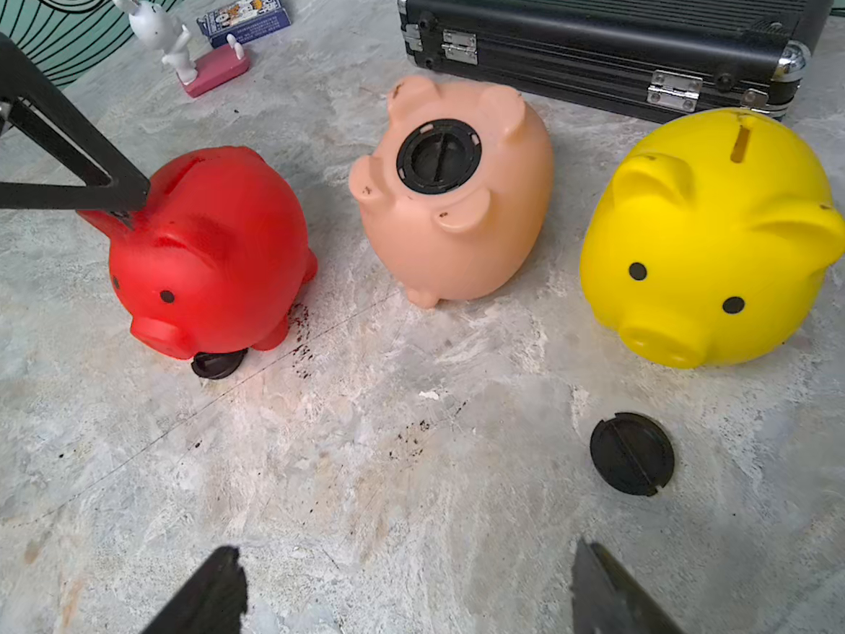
Checking alignment with the yellow pig: does the arm go left or right?
right
side-to-side offset of the loose plug from fingertips
right by 12 centimeters
What's the camera depth reading for the yellow pig?
19 centimeters
if the hand moves 20 centimeters straight ahead, does it still fall short of the loose plug
True or false?
false
